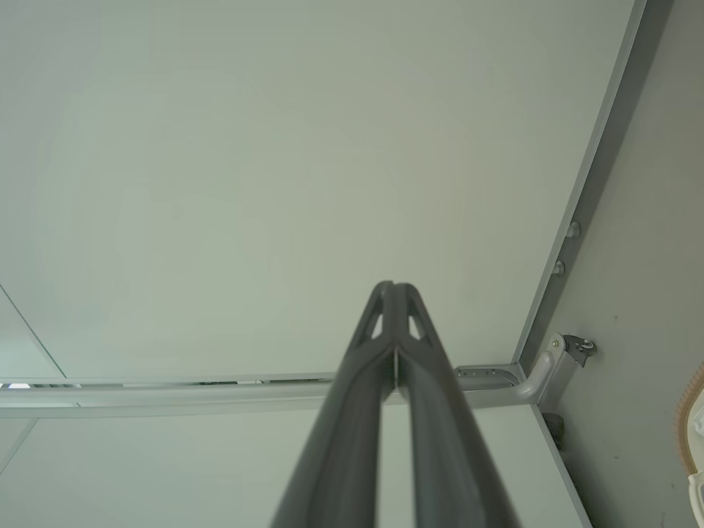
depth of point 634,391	53.6 cm.
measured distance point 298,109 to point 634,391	70.1 cm.
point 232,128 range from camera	56.8 cm.
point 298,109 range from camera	54.9 cm.
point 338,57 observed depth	50.6 cm.
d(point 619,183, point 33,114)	95.1 cm.
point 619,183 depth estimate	57.0 cm.
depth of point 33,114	56.1 cm.
